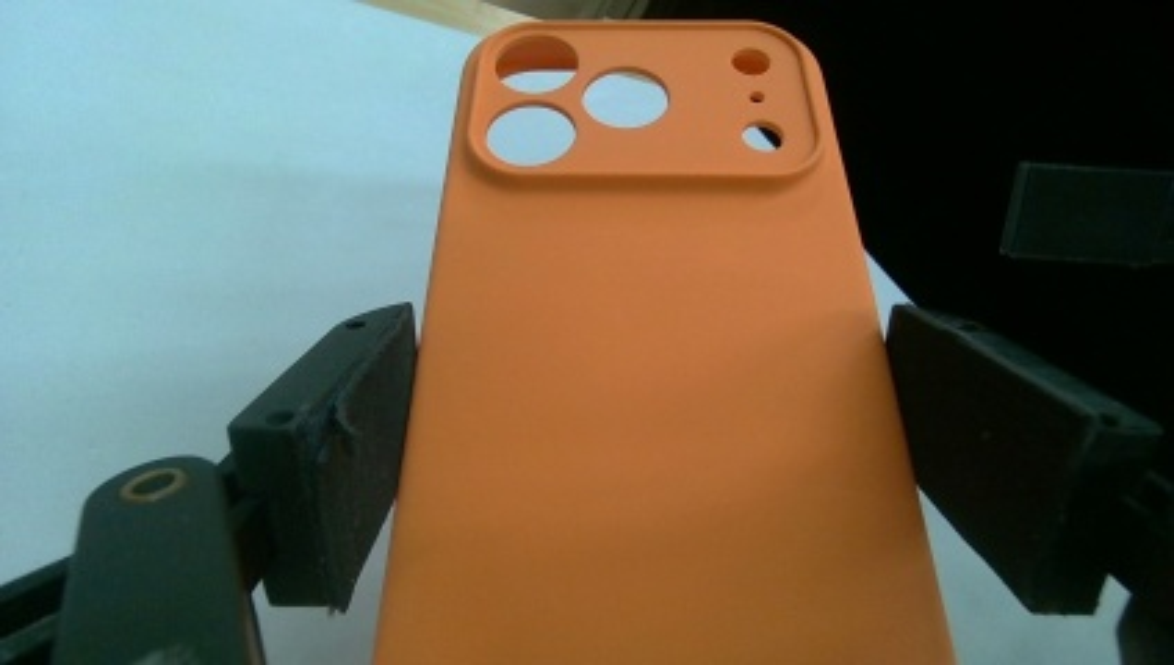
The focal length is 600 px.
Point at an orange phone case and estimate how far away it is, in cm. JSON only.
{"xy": [657, 511], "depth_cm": 7.5}
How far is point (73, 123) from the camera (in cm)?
18.0
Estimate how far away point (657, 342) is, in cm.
8.5
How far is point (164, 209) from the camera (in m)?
0.176
